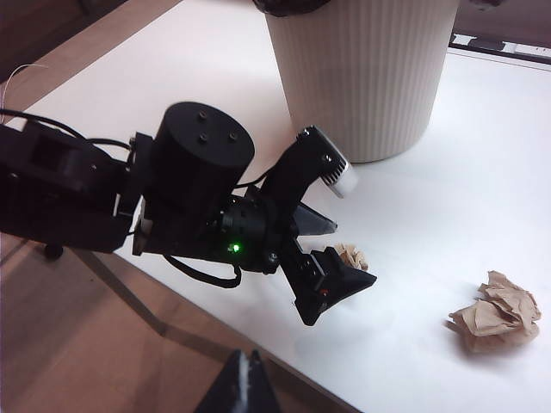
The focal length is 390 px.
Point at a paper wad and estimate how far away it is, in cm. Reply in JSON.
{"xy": [498, 323], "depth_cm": 33.0}
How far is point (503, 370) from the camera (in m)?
0.337
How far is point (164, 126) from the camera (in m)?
0.230
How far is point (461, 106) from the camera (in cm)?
55.4
